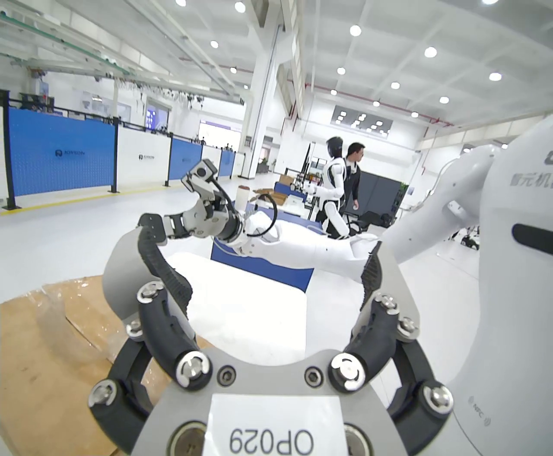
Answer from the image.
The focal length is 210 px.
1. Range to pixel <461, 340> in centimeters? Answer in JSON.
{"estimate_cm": 187}
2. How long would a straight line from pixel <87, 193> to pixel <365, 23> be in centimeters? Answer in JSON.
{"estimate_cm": 560}
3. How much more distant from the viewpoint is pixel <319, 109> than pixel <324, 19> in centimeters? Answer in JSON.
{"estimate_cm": 265}
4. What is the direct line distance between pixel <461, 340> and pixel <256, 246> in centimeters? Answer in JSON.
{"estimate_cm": 259}
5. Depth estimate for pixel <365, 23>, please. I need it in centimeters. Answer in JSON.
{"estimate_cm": 349}
